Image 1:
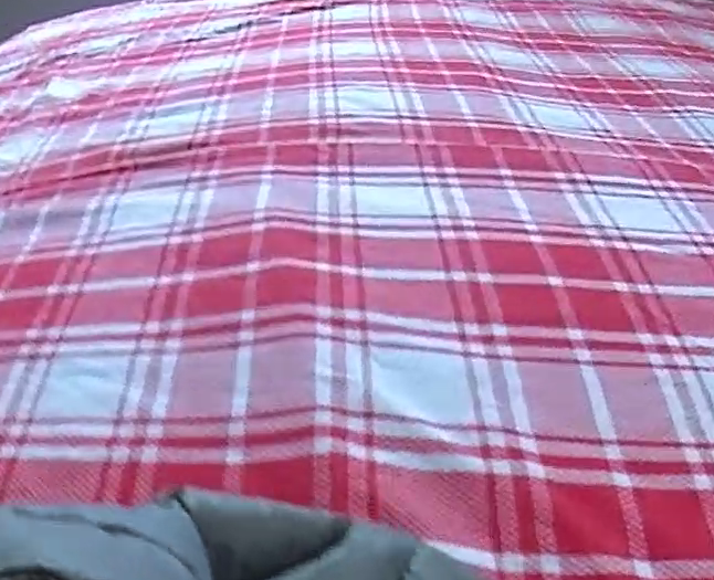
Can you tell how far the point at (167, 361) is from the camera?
32.9 centimeters
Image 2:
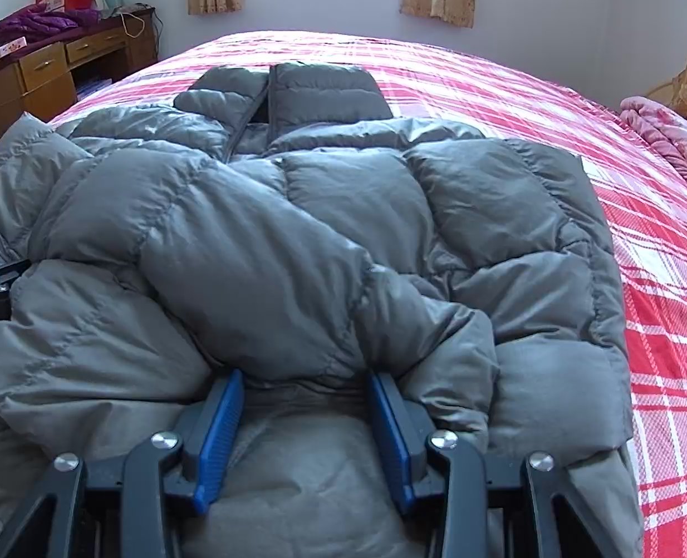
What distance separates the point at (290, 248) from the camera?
11.4 centimeters
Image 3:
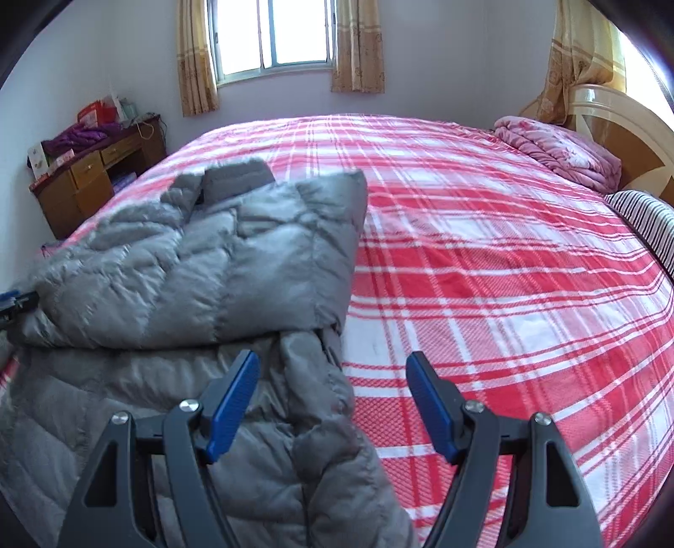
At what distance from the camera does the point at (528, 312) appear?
19.9 centimeters
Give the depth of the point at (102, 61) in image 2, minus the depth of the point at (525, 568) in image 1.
109.4 centimeters
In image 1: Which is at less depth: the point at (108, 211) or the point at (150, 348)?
The point at (150, 348)
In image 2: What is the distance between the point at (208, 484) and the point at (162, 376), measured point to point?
4.6 centimeters
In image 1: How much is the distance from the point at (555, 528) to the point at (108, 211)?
36.7 centimeters
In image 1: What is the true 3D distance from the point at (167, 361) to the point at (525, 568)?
19.9 centimeters
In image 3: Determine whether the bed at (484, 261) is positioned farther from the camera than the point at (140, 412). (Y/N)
Y
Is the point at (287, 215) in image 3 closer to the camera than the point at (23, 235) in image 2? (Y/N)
N
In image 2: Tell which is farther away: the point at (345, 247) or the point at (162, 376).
The point at (345, 247)
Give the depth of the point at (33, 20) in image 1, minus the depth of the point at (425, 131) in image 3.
102.9 centimeters
